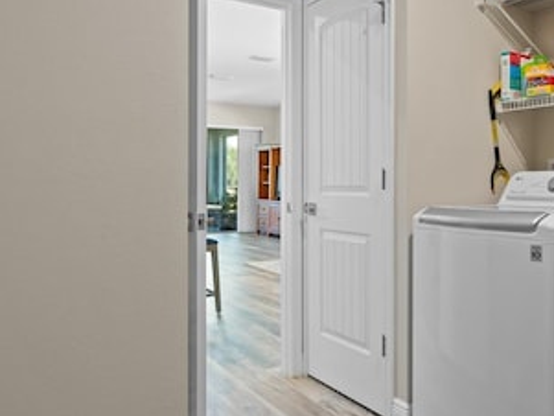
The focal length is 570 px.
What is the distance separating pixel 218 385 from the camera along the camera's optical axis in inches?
118

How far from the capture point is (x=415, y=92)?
228 cm

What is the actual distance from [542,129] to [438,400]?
1.38 metres

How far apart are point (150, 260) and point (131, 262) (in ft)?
0.16

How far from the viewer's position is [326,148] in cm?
289

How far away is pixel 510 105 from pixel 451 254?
84cm

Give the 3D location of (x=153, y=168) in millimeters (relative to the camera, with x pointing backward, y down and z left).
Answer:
(-1612, -109, 324)

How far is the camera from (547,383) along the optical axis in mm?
1614

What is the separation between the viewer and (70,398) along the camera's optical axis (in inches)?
60.0

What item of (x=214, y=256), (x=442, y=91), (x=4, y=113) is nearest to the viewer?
(x=4, y=113)

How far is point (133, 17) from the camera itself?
1.57 meters

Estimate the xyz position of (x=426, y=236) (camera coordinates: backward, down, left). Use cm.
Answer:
(-209, 11, -57)

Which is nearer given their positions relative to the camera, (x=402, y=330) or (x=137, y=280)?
(x=137, y=280)

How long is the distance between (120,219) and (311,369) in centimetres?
179

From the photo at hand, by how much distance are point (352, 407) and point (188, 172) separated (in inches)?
57.4

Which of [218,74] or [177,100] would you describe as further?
[218,74]

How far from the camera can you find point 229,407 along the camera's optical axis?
8.88ft

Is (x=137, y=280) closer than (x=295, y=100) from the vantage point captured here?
Yes

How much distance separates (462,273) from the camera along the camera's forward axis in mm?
1901

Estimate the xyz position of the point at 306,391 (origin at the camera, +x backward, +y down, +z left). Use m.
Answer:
(-2.89, 0.92, -0.16)

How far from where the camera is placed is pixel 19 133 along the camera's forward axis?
146 cm

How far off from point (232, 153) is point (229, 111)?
2.88 feet

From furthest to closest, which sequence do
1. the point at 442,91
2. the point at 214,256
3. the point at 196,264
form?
the point at 214,256 → the point at 442,91 → the point at 196,264
